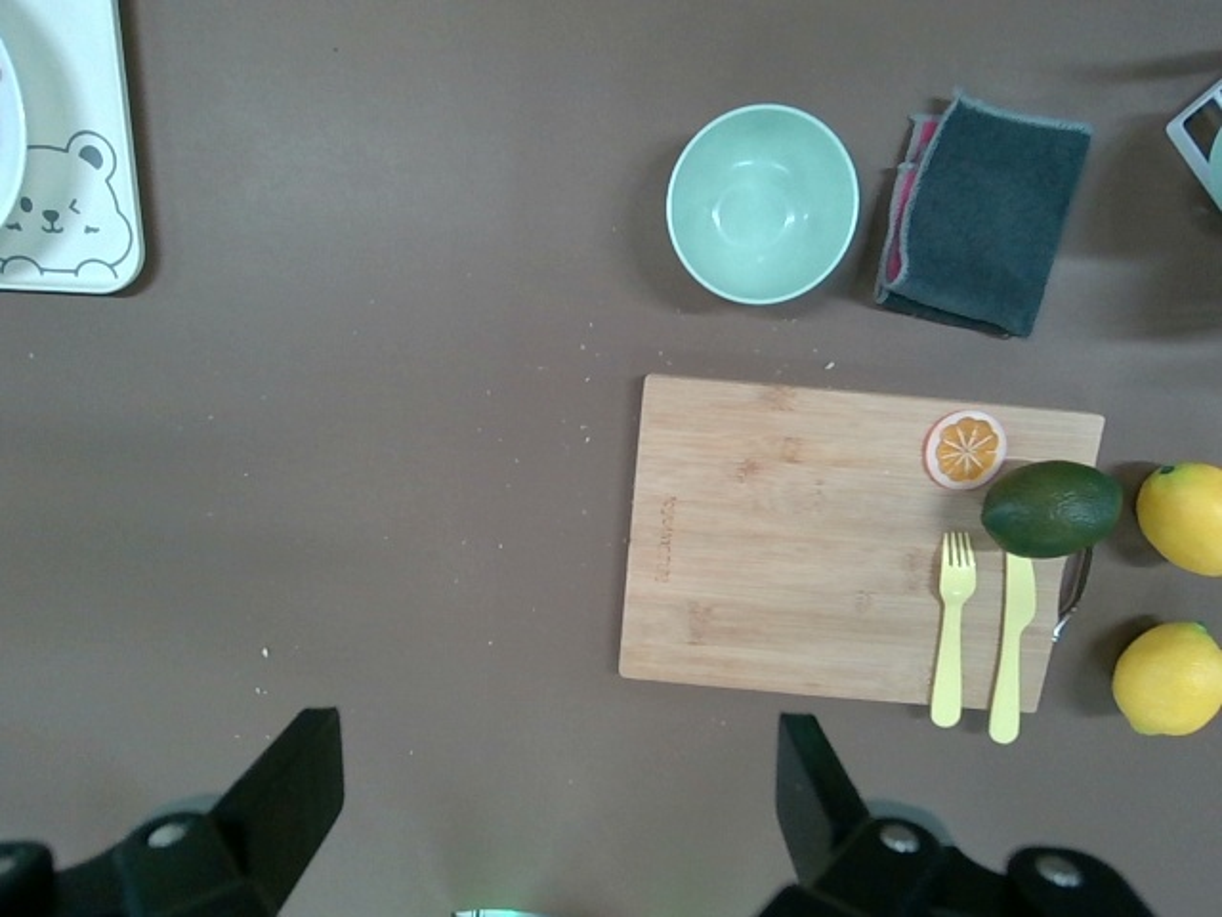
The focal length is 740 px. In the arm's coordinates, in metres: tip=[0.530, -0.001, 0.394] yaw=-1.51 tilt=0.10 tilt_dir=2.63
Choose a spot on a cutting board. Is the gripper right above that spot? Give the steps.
Cutting board: pixel (802, 535)
Spot straight below the gripper: (623, 437)
Gap right in the picture ≈ 0.132 m
Gap up in the picture ≈ -0.072 m
Picture right, in the arm's axes = (cos(yaw), sin(yaw)) = (cos(-1.51), sin(-1.51)) = (0.061, -0.998)
Picture up, in the arm's axes = (-sin(yaw), cos(yaw)) = (0.998, 0.061)
Move = gap right × picture right + gap up × picture up = 0.132 × (0.061, -0.998) + (-0.072) × (0.998, 0.061) = (-0.064, -0.136) m
New position = tip + move = (0.530, -0.001) + (-0.064, -0.136) = (0.466, -0.137) m
Distance to move = √((-0.064)² + (-0.136)²) = 0.150 m
Lined up (within 0.02 m)? 0.150 ≥ 0.02, so no
